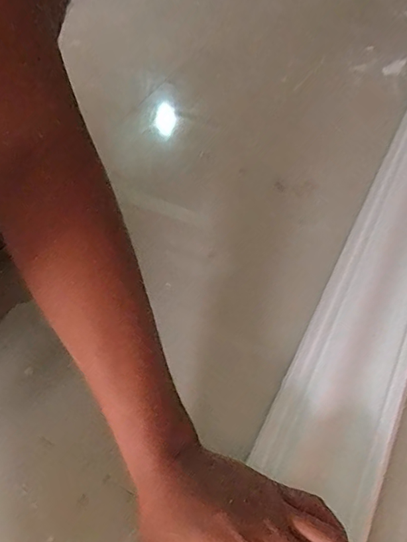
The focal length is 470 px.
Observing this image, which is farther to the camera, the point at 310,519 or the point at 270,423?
the point at 270,423

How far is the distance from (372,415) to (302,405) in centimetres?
5.6

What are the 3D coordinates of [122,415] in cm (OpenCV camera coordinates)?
(-5.7, 10.2, 31.0)

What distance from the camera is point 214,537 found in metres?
0.277

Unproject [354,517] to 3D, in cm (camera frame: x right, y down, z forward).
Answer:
(11.3, 18.9, 34.6)

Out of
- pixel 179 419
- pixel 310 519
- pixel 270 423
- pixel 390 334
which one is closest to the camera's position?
pixel 310 519

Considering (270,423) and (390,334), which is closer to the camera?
(270,423)

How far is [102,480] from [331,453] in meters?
0.188

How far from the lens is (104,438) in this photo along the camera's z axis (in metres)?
0.378

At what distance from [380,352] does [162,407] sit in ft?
0.746

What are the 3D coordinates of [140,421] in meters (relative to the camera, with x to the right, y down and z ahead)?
(-0.044, 0.106, 0.308)

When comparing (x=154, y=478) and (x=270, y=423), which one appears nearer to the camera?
(x=154, y=478)

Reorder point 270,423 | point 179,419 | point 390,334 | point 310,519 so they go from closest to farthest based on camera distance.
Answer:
point 310,519
point 179,419
point 270,423
point 390,334

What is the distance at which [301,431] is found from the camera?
391mm

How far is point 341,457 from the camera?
374 mm

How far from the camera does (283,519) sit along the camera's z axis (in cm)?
29.1

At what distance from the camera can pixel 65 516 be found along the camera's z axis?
13.44 inches

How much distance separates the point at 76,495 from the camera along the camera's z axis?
0.352 m

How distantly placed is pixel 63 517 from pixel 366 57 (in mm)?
844

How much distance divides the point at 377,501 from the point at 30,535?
0.888 feet

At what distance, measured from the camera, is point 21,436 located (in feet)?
1.282

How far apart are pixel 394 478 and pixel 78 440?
258 mm

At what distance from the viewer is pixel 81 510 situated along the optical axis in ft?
1.129
